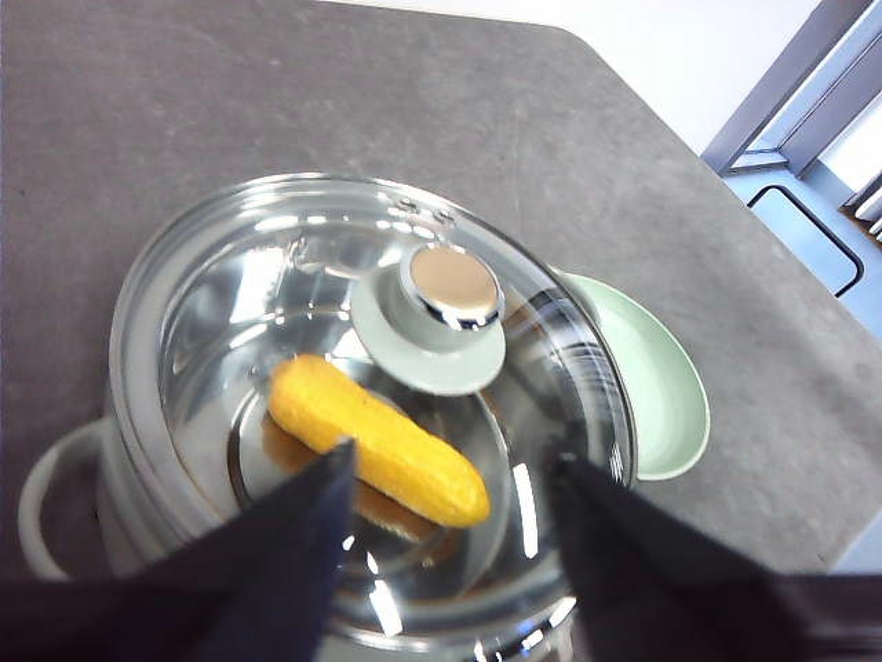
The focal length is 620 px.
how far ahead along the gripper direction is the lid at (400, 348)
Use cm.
The approach depth from the fingertips to the lid at (400, 348) is about 11.9 cm.

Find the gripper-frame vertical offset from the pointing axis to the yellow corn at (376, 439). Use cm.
The TCP, moving up or down in the gripper frame to center on the yellow corn at (376, 439), needs to go 8.7 cm down.

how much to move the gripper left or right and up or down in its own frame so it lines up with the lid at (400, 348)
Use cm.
To line the gripper up with the lid at (400, 348) in its own frame, it should move 2.1 cm to the left and 2.3 cm down.

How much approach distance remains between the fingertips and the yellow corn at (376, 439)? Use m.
The forward offset of the yellow corn at (376, 439) from the gripper's fingertips along the gripper's pointing direction is 0.157 m.

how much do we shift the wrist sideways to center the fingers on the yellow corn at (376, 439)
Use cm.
The sideways correction needed to align the end effector with the yellow corn at (376, 439) is 3.7 cm to the left.

